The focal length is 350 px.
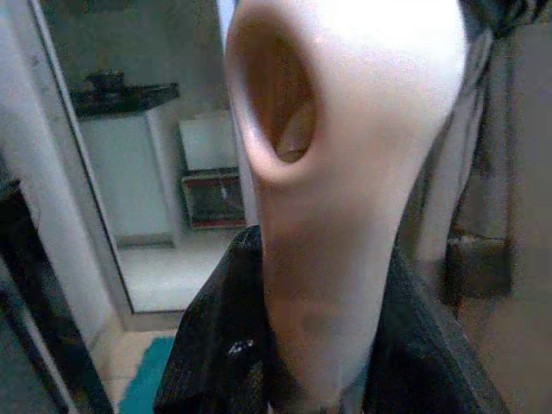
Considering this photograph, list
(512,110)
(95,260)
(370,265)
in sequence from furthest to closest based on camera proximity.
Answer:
(95,260) → (512,110) → (370,265)

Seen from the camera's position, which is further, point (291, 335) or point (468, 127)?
point (468, 127)

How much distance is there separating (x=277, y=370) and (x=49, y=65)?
995 millimetres

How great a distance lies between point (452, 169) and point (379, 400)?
776 mm

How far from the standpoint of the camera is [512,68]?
658 mm

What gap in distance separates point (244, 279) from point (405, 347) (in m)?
0.030

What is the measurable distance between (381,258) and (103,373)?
1.111m

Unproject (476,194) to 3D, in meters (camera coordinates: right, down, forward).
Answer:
(0.417, -0.031, 0.738)

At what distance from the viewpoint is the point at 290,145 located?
60 millimetres

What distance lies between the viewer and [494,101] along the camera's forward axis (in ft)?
2.256

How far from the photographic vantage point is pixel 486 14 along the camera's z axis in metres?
0.639

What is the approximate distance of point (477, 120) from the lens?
71.1cm

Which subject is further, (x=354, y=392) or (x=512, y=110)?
(x=512, y=110)

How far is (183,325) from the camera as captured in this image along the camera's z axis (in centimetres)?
6.1

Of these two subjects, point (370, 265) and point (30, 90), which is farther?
point (30, 90)

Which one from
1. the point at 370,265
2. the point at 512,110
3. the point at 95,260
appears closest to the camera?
the point at 370,265

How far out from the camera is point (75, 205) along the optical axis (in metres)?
0.899

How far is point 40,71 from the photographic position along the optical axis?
31.39 inches

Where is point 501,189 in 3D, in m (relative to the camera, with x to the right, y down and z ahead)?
(0.449, -0.040, 0.705)

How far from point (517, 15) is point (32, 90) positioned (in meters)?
1.002

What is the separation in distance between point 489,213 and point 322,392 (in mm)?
790

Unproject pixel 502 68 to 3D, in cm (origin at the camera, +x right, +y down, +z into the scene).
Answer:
(43.0, -27.1, 67.0)

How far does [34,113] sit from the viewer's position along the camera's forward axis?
792mm
